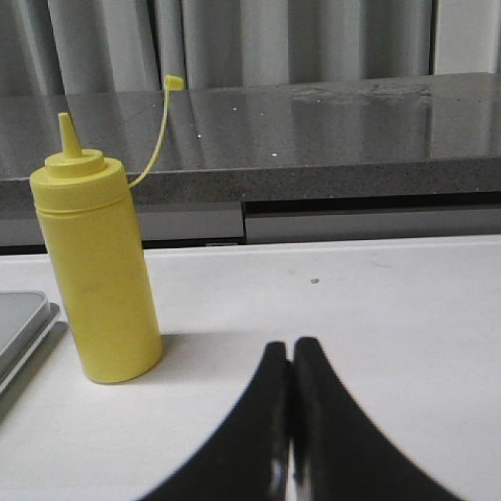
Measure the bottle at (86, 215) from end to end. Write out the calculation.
True size ≈ 20.0 cm
Opposite edges: (61, 114), (127, 379)
Apparent size = sqrt((127 - 61)^2 + (379 - 114)^2) = 273 px
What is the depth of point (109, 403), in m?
0.38
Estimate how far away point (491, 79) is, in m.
1.00
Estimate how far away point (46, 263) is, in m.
0.60
